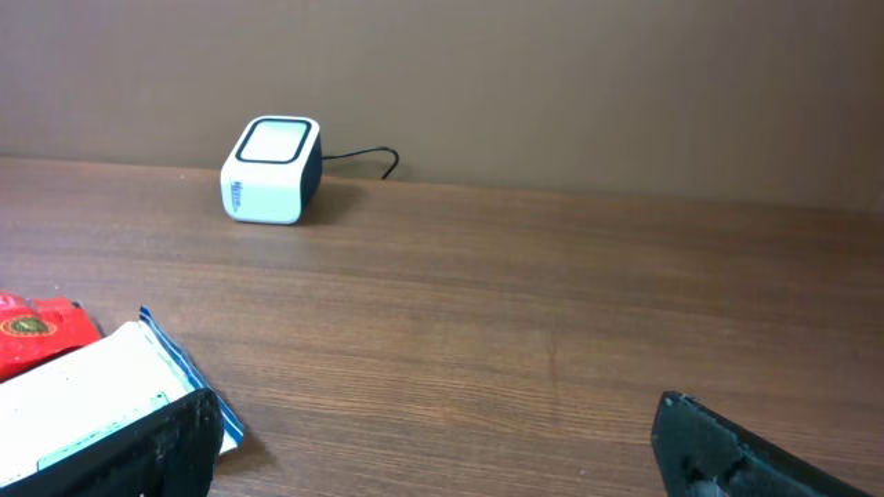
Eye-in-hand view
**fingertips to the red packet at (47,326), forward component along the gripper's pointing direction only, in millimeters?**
183

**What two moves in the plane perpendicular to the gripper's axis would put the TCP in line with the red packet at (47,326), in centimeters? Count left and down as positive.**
27.2, 10.7

